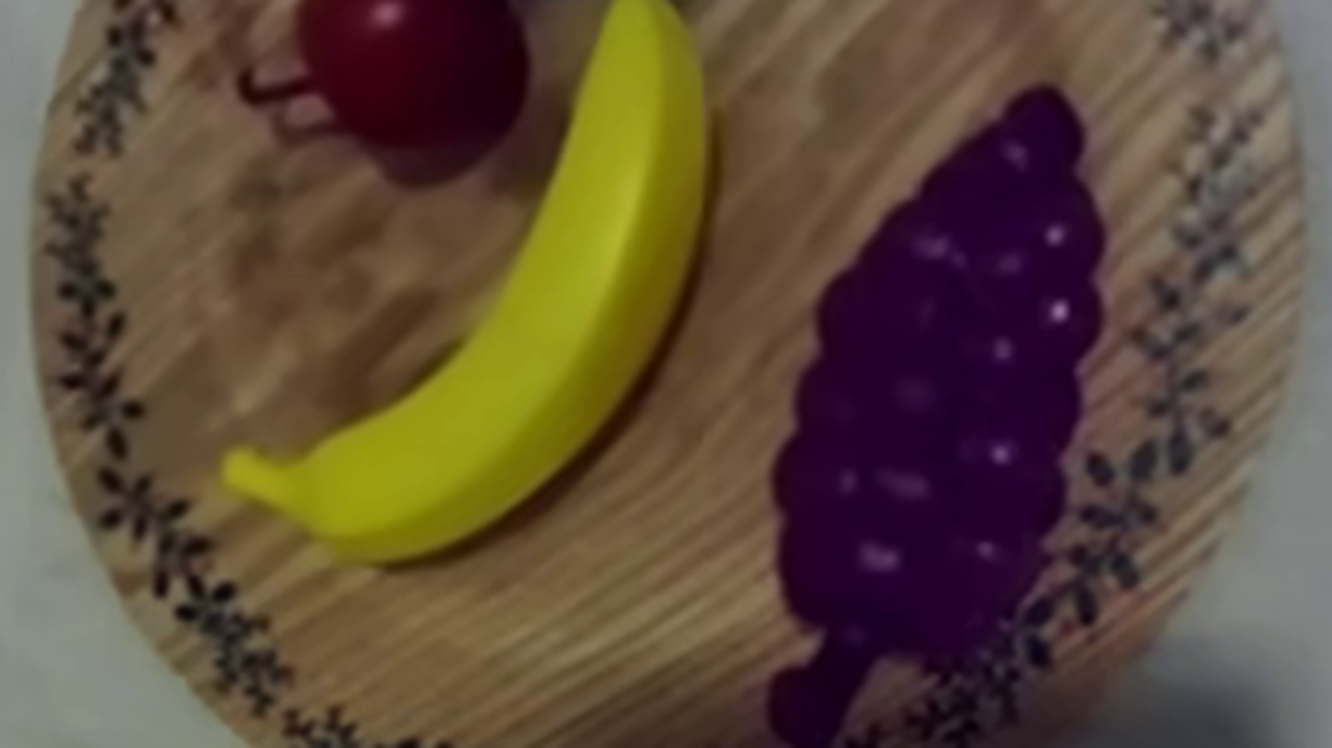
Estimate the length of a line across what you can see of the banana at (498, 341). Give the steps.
Physical size ≈ 13.2 cm
Endpoints: (326, 544), (705, 98)
Size in pixels = √((705 - 326)² + (544 - 98)²) = 585 px
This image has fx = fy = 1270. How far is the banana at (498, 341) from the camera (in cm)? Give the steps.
Depth = focal length · physical size / size in pixels = 1270 · 13.2 / 585 = 28.7 cm
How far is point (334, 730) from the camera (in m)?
0.318
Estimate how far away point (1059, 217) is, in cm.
21.6
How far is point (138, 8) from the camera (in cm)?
32.0
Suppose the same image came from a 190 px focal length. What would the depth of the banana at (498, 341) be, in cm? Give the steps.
Depth = focal length · physical size / size in pixels = 190 · 13.2 / 585 = 4.3 cm
